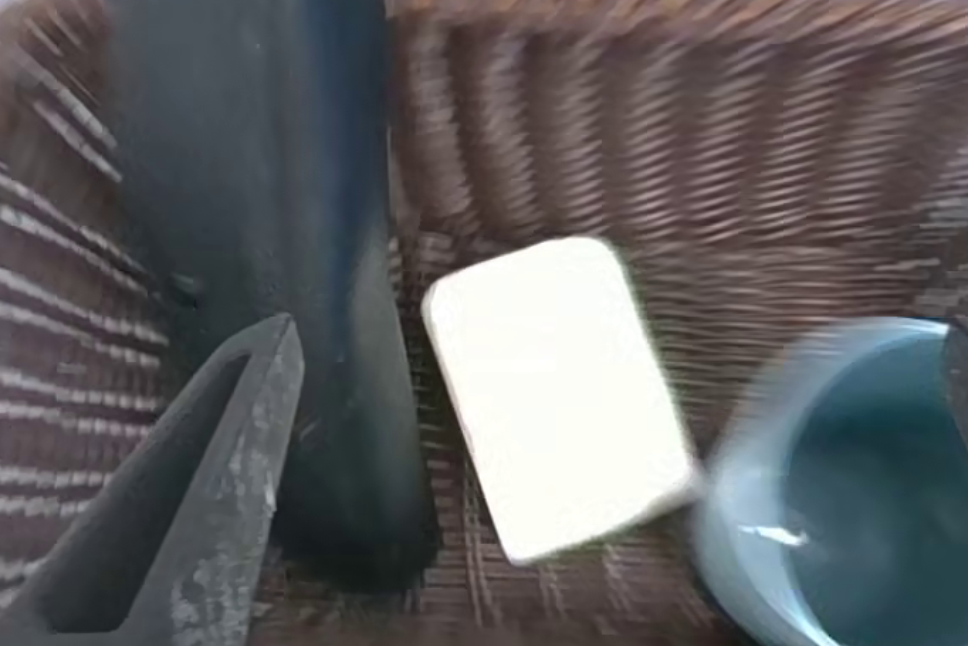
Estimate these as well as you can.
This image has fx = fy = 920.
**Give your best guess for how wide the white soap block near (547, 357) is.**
64 mm

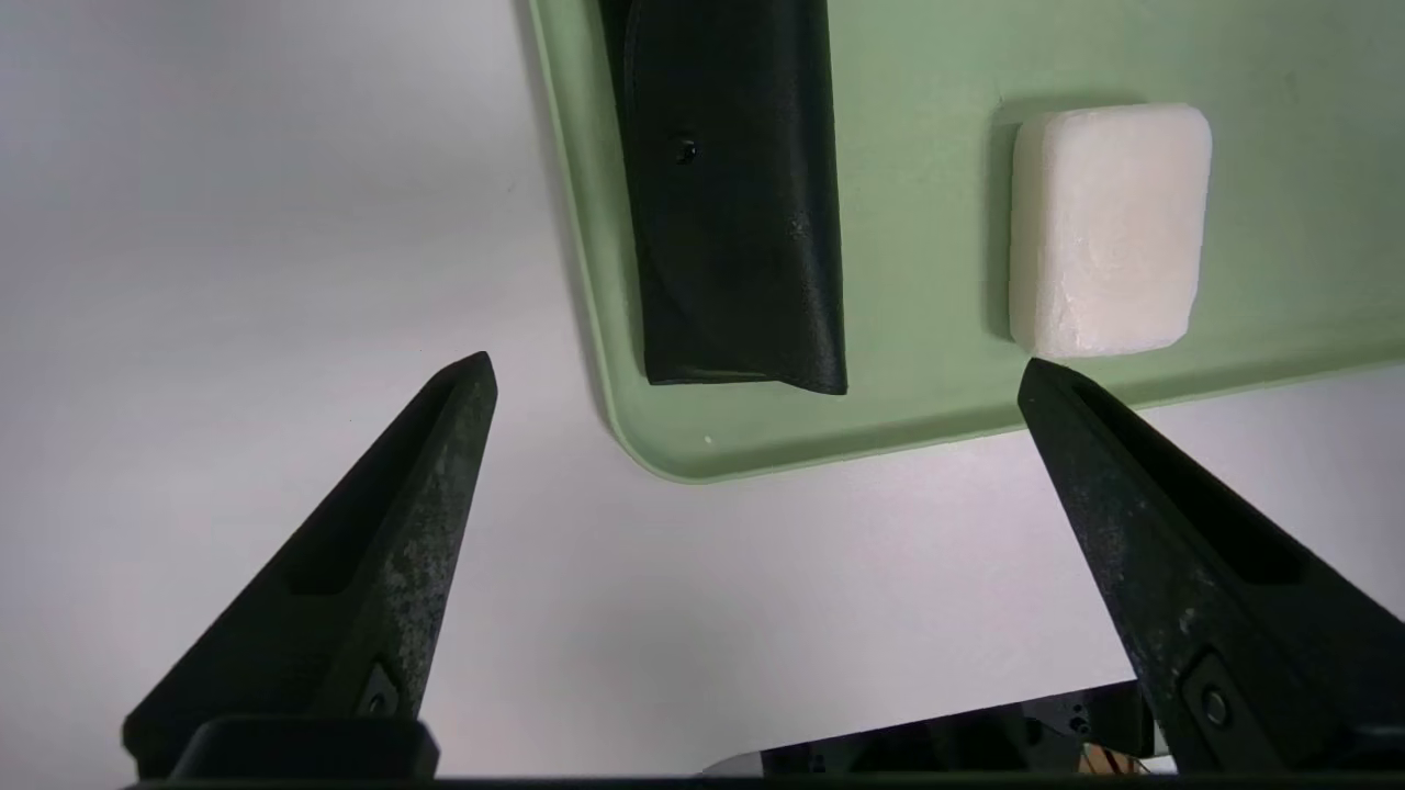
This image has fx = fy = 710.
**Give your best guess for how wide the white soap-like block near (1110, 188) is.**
63 mm

